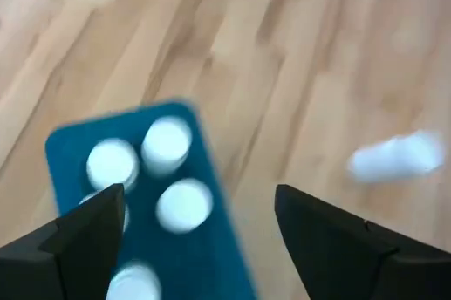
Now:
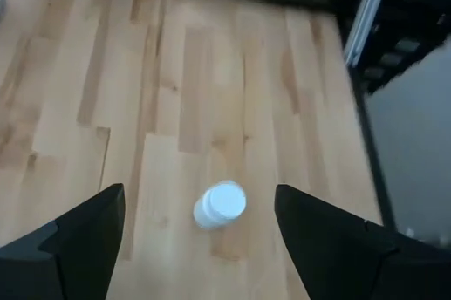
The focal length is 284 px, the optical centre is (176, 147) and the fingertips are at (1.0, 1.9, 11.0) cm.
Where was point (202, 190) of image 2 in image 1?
[362, 145]
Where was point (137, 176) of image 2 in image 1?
[301, 114]
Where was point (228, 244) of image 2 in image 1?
[376, 203]
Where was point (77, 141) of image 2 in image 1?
[251, 59]
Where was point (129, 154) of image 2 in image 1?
[298, 87]
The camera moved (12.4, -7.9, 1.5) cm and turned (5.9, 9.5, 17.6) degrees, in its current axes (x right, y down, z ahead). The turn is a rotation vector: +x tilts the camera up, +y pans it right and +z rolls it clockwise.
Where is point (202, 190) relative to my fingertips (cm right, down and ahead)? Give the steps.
Match in image 1: (362, 145)
Lens distortion: small
With the camera's turn undone = (362, 145) rotated by (-5.9, -9.5, -17.6) degrees = (297, 128)
Shift in x = 297 - 202 = 95 px
Pixels from centre = 297 - 176 = 121 px
Depth = (focal length * move right - pixels from centre * move ahead) / shift = (284 * 12.4 - 121 * 1.5) / 95 = (3521.6 - 181.5) / 95 = 3340.1 / 95 = 35.2 cm
Right of the camera = (x - centre x) * depth / focal length = (202 - 176) * 35.2 / 284 = 3.2 cm
Down from the camera = (y - centre y) * depth / focal length = (190 - 147) * 35.2 / 284 = 5.3 cm
From the fingertips = (right, down, depth) - fingertips = (3.2, 5.3, 35.2) - (1.0, 1.9, 11.0) = (2.2, 3.4, 24.2) cm
Between the fingers? no
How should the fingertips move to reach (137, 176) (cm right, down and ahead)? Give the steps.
Match in image 1: (301, 114)
Lens distortion: small
With the camera's turn undone = (301, 114) rotated by (-5.9, -9.5, -17.6) degrees = (237, 117)
Shift in x = 237 - 137 = 100 px
Pixels from centre = 237 - 176 = 61 px
Depth = (focal length * move right - pixels from centre * move ahead) / shift = (284 * 12.4 - 61 * 1.5) / 100 = (3521.6 - 91.5) / 100 = 3430.1 / 100 = 34.3 cm
Right of the camera = (x - centre x) * depth / focal length = (137 - 176) * 34.3 / 284 = -4.7 cm
Down from the camera = (y - centre y) * depth / focal length = (176 - 147) * 34.3 / 284 = 3.5 cm
From the fingertips = (right, down, depth) - fingertips = (-4.7, 3.5, 34.3) - (1.0, 1.9, 11.0) = (-5.7, 1.6, 23.3) cm
Between the fingers? no
